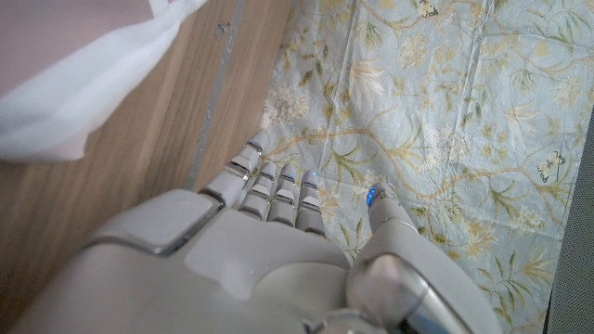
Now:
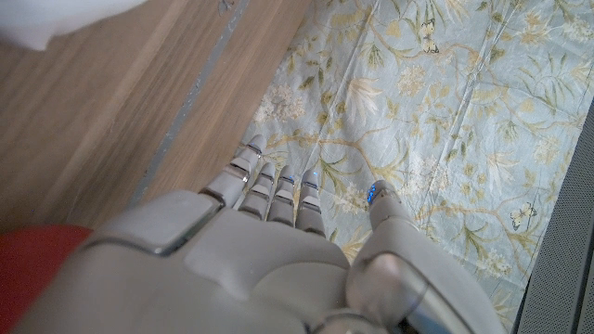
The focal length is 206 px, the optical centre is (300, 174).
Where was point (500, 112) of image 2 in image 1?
[513, 63]
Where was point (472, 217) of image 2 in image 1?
[498, 178]
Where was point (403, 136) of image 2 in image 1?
[414, 111]
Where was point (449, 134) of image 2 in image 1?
[462, 98]
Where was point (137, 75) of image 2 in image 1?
[156, 130]
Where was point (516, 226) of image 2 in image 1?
[545, 178]
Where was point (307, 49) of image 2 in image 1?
[300, 43]
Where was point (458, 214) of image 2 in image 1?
[482, 179]
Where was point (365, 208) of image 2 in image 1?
hidden
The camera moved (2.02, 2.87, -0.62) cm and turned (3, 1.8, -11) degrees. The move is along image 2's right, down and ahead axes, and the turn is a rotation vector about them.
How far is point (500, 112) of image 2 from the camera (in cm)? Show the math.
Same point in image 1: (513, 63)
Lens distortion: small, but non-square pixels can throw off triangulation
Estimated depth ≈ 58.4 cm
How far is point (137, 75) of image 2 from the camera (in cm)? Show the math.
Same point in image 1: (156, 130)
Lens distortion: small, but non-square pixels can throw off triangulation
Estimated depth ≈ 16.3 cm
